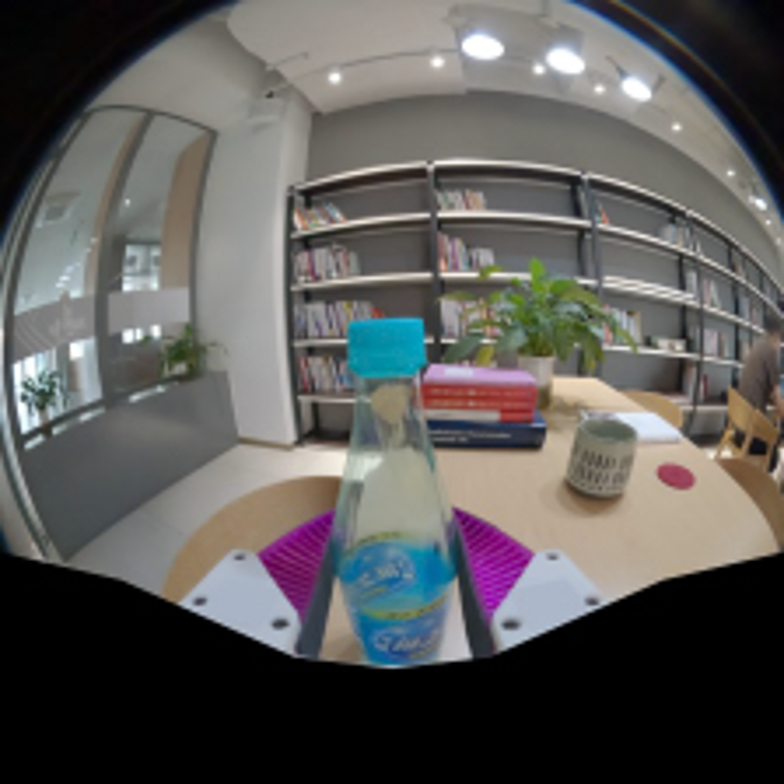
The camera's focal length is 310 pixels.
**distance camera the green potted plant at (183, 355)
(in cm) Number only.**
200.0

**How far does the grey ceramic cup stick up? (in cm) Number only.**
9.1

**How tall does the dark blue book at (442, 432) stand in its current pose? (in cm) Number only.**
3.9

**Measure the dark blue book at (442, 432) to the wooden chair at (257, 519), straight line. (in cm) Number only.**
33.9

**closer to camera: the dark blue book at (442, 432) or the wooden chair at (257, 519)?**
wooden chair

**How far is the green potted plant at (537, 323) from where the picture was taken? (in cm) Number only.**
58.5

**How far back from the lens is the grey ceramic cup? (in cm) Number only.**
30.1

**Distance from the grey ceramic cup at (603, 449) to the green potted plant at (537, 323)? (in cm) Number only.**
35.9

